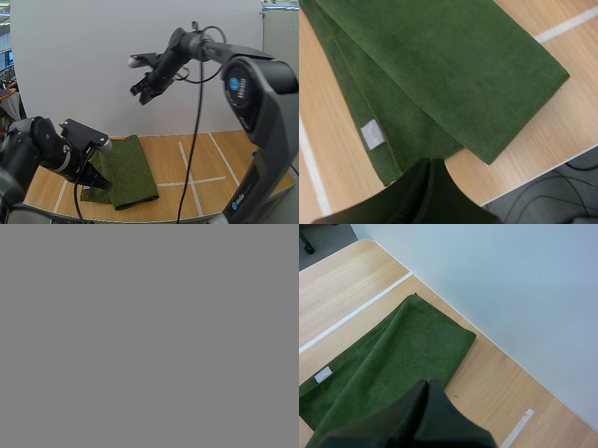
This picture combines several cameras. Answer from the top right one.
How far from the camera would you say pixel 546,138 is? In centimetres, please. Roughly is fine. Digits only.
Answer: 24
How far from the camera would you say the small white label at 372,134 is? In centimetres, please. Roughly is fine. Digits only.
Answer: 26
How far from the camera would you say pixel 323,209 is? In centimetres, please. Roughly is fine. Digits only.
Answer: 26
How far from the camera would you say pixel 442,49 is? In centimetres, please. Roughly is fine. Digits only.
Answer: 24
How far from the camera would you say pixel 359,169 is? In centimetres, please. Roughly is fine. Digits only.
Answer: 26
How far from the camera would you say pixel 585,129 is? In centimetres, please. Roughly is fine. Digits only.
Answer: 23
